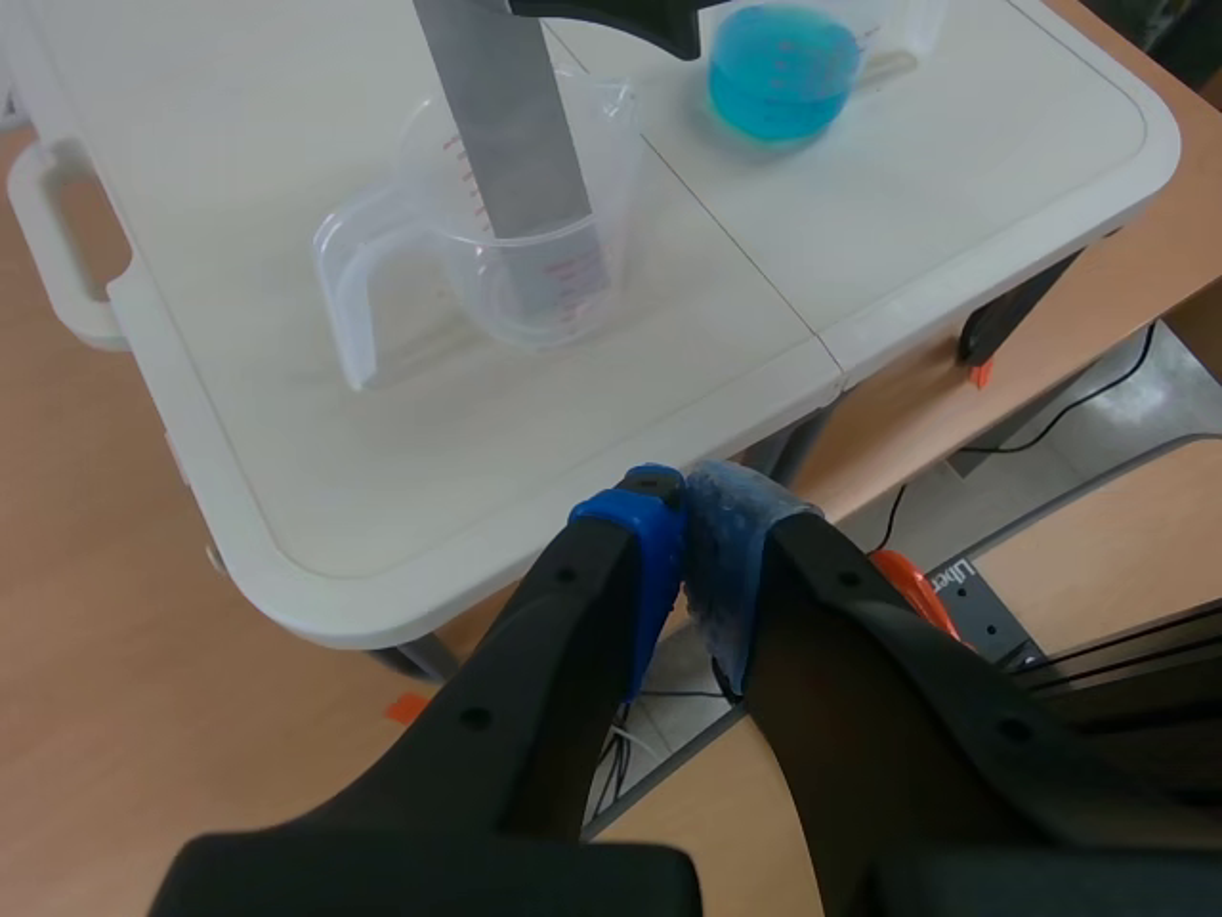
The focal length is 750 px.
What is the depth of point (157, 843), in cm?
45.2
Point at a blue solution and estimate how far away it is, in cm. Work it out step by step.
Pixel: (787, 62)
Opposite edges: (711, 72), (856, 72)
Size in pixels = 856 − 711 = 145 px
Real size ≈ 7.2 cm
Depth = focal length × real size ÷ size in pixels = 750 × 7.2 ÷ 145 = 37.2 cm
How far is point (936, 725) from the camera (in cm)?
6.8
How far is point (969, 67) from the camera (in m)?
0.424
